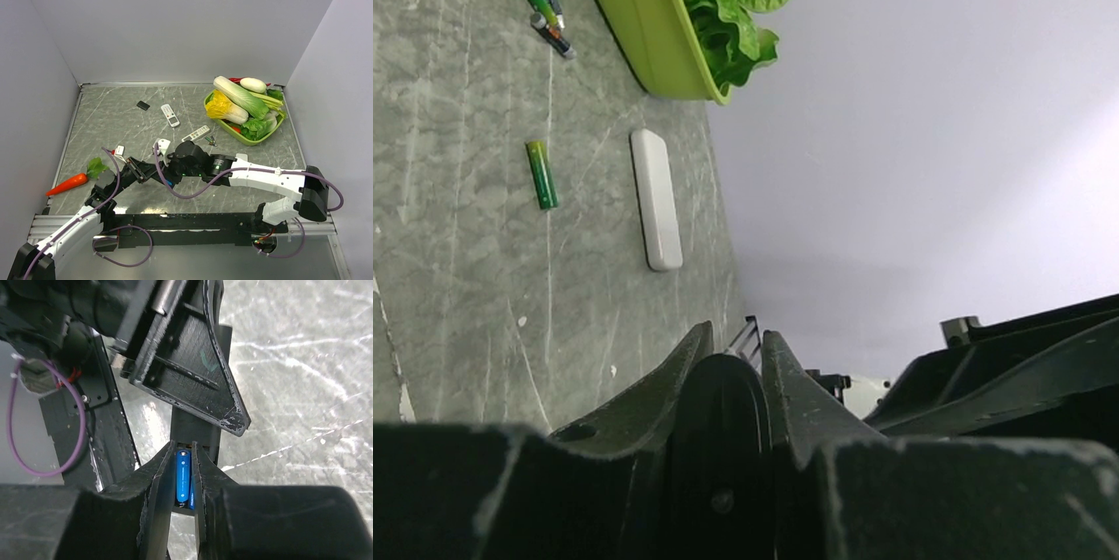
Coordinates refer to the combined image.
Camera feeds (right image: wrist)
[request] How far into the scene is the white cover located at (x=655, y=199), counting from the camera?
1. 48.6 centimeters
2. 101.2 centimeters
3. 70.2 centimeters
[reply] 1. 48.6 centimeters
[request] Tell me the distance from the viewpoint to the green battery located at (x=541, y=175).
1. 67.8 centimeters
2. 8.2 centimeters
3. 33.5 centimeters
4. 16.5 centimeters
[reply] 3. 33.5 centimeters
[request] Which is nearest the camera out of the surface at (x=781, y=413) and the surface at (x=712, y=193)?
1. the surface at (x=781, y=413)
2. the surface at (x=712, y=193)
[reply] 1. the surface at (x=781, y=413)
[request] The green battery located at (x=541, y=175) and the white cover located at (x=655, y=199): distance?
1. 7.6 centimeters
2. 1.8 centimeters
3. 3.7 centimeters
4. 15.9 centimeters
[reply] 4. 15.9 centimeters
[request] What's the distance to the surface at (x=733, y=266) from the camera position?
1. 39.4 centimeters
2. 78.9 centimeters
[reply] 2. 78.9 centimeters
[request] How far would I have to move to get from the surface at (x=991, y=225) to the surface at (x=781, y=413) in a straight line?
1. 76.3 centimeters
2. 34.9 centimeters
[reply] 1. 76.3 centimeters
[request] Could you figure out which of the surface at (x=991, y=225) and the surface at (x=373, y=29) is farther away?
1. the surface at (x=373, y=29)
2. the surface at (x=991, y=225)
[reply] 2. the surface at (x=991, y=225)
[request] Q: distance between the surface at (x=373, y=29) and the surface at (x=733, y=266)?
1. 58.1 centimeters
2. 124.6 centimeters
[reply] 1. 58.1 centimeters
